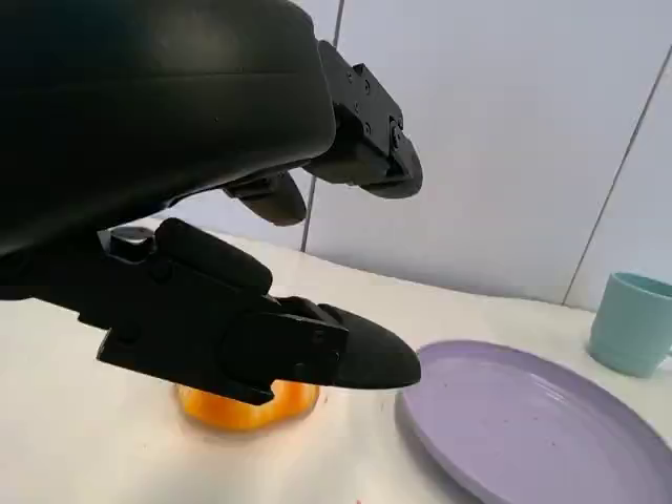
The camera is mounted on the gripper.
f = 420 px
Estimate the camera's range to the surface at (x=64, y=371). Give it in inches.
12.3 in
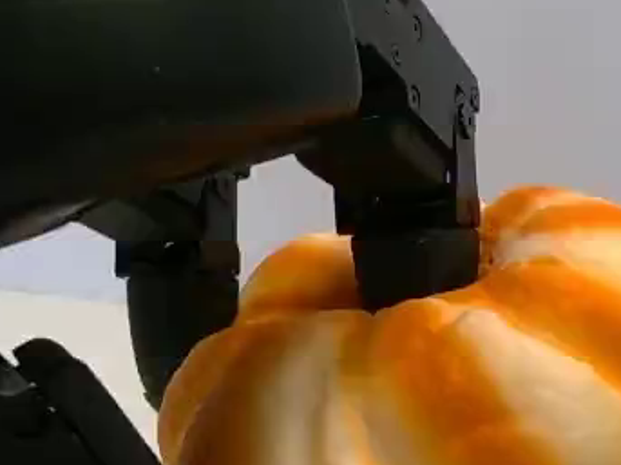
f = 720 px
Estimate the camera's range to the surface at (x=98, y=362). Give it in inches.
17.1 in
